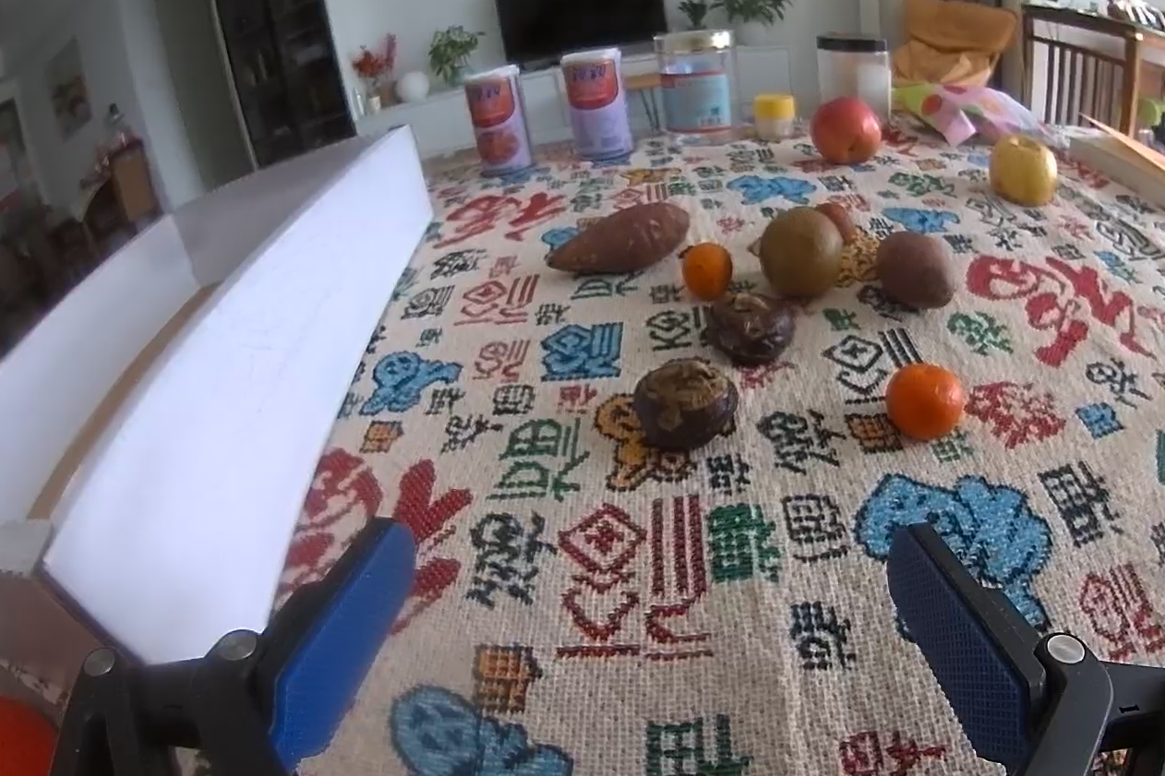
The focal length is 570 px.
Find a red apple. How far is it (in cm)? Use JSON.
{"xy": [842, 127], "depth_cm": 47.1}
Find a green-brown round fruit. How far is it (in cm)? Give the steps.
Pixel: (801, 244)
Opposite edges: (759, 252), (841, 252)
Size in pixels = 841 - 759 = 82 px
Physical size ≈ 4.5 cm
Depth = focal length · physical size / size in pixels = 570 · 4.5 / 82 = 31.3 cm
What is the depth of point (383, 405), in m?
0.28
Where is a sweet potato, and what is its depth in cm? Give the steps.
Pixel: (637, 235)
Opposite edges: (562, 270), (687, 214)
Size in pixels = √((687 - 562)² + (270 - 214)²) = 137 px
Physical size ≈ 8.7 cm
Depth = focal length · physical size / size in pixels = 570 · 8.7 / 137 = 36.2 cm
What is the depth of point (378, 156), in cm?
38.4
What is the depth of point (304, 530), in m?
0.21
